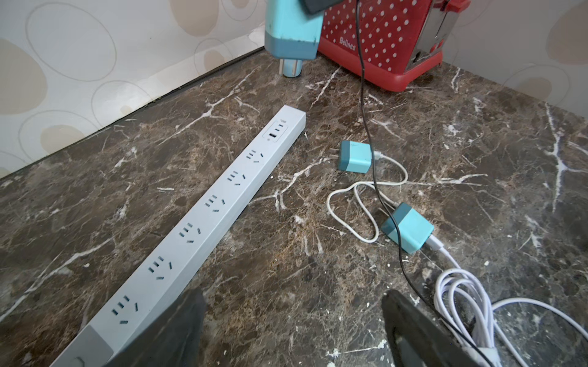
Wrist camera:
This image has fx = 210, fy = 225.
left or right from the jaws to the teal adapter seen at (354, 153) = right
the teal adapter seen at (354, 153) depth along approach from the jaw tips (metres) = 0.229
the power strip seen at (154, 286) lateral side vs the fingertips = left
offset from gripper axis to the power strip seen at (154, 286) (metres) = left: 0.139, down: 0.093
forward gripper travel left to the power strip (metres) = 0.079
